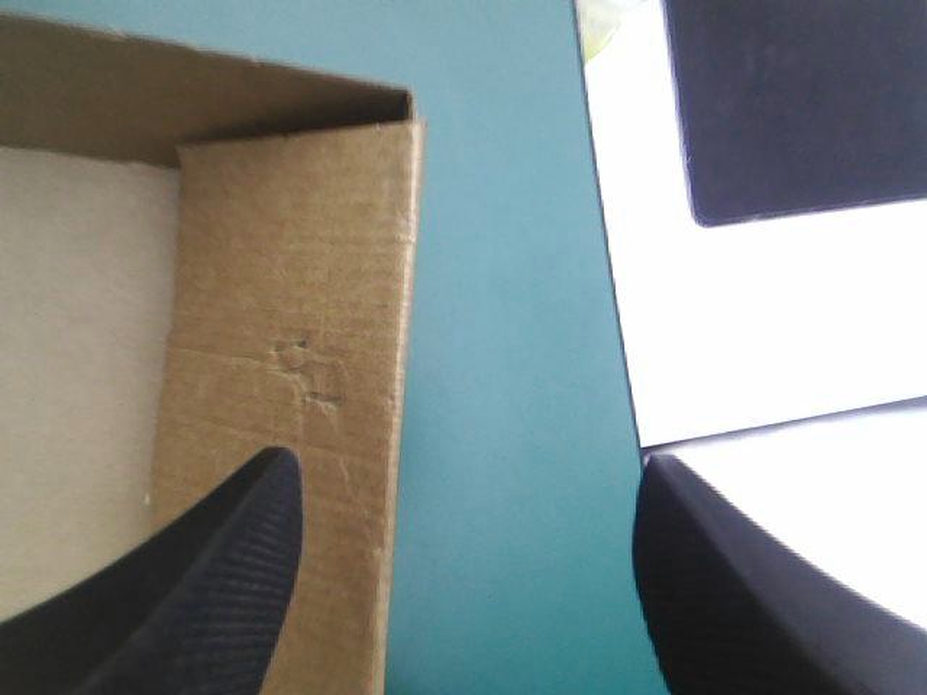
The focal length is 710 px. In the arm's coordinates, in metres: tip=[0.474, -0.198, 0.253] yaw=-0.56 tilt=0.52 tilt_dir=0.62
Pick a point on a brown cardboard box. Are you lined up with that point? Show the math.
Brown cardboard box: at (300, 162)
Spot straight below the gripper: (407, 462)
Error right in the image ≈ -0.032 m
Error up in the image ≈ 0.085 m
Image right, in the arm's axes = (cos(yaw), sin(yaw)) = (cos(-0.56), sin(-0.56)) = (0.847, -0.531)
Image up, in the arm's axes = (-sin(yaw), cos(yaw)) = (0.531, 0.847)
Move = error right * image right + error up * image up = -0.032 * (0.847, -0.531) + 0.085 * (0.531, 0.847) = (0.018, 0.089) m
Goal = tip + move = (0.474, -0.198) + (0.018, 0.089) = (0.492, -0.109) m
Length of the move = sqrt(0.018^2 + 0.089^2) = 0.091 m
Lined up (within 0.02 m)? 0.091 >= 0.02, so no
